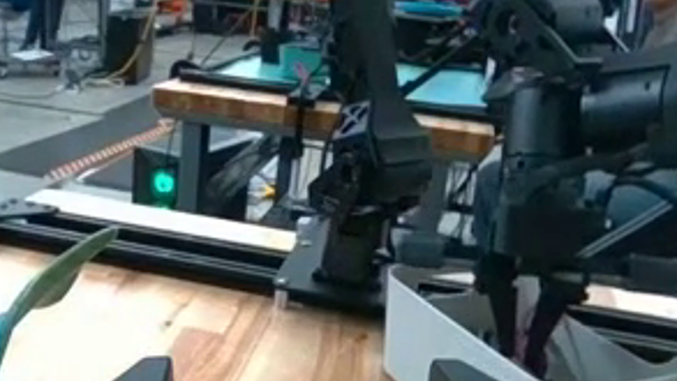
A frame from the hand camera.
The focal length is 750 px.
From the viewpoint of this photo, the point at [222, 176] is 209.1cm away.
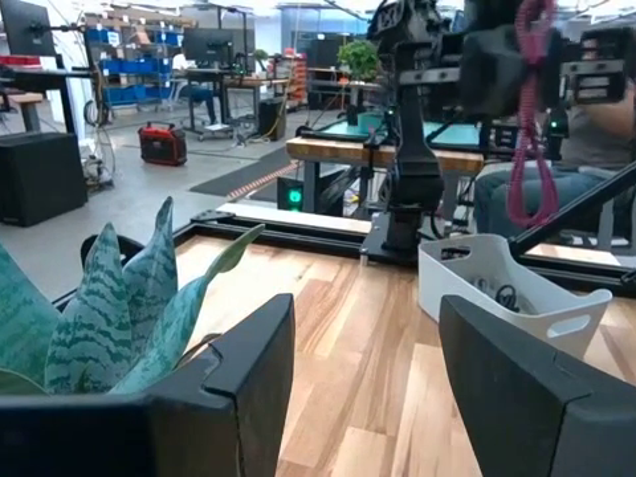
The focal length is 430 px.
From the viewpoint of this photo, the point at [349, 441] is 36.9cm away.
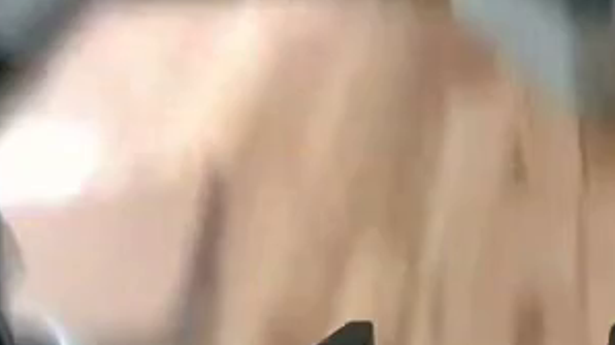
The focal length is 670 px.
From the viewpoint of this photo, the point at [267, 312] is 40.7cm away.
